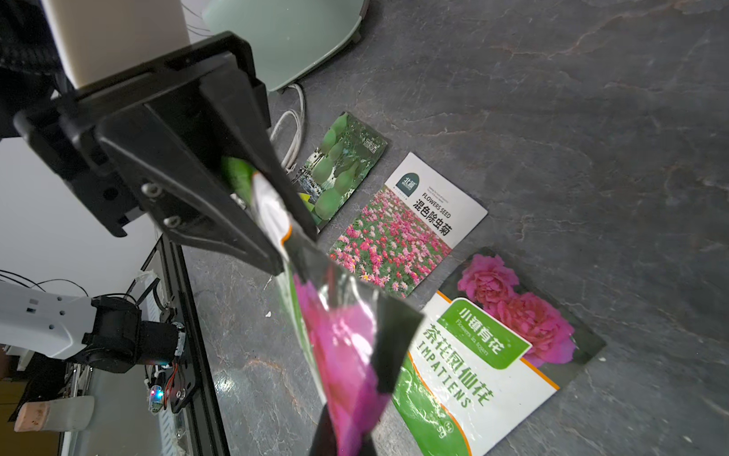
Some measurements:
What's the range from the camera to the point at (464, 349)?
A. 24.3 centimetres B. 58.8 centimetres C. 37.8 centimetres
A.
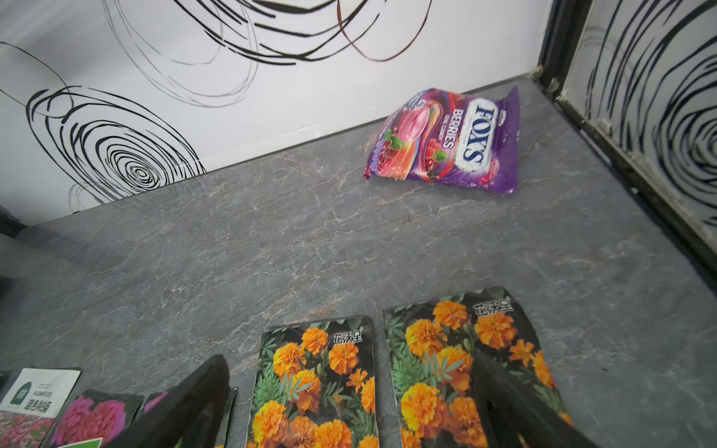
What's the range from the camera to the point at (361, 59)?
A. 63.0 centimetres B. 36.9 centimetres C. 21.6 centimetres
B.
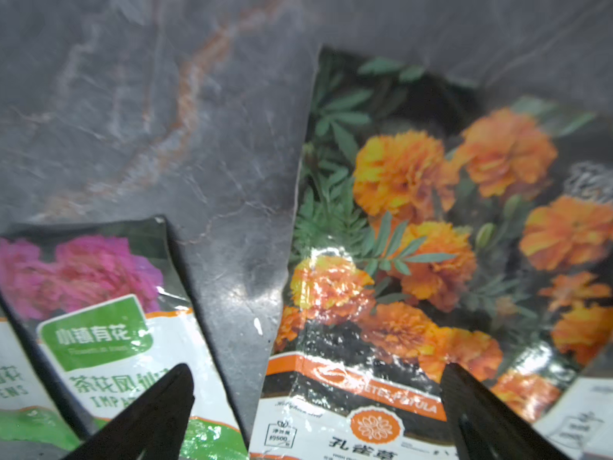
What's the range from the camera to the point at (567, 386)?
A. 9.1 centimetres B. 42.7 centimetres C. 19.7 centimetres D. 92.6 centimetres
A.
